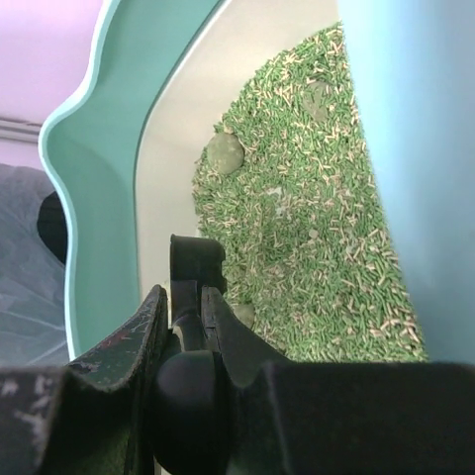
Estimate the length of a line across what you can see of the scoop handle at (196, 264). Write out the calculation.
Physical size ~ 2.6 cm
Endpoints: (170, 265), (222, 264)
Size in the image = sqrt((222 - 170)**2 + (265 - 264)**2) = 52 px
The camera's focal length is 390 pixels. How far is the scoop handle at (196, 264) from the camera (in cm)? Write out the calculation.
Depth = focal length * physical size / size in the image = 390 * 2.6 / 52 = 19.5 cm
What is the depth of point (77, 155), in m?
0.309
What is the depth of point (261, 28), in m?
0.263
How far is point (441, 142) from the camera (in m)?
0.065
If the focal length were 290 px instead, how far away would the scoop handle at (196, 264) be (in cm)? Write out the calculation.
Depth = focal length * physical size / size in the image = 290 * 2.6 / 52 = 14.5 cm
